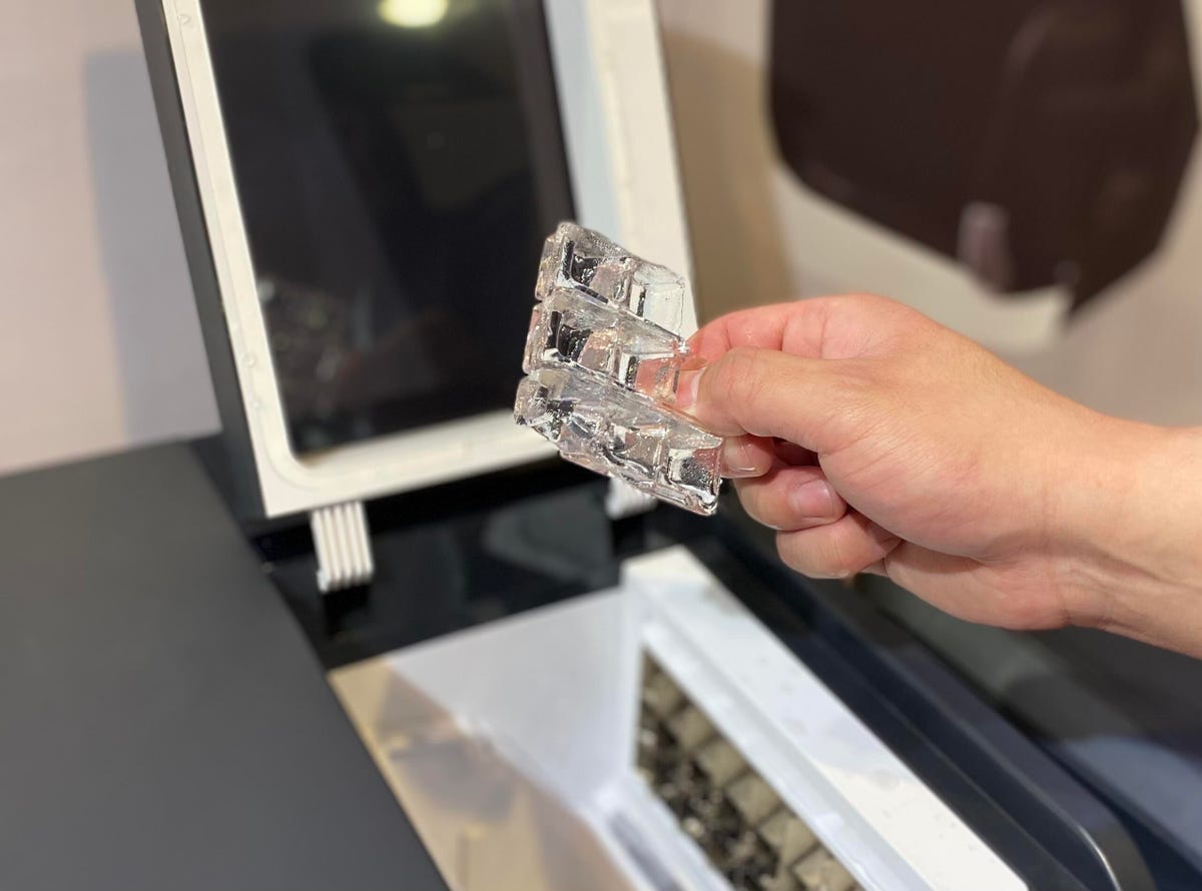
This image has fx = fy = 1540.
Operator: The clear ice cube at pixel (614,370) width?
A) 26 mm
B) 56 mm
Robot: B
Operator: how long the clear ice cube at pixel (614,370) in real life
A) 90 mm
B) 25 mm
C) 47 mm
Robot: A
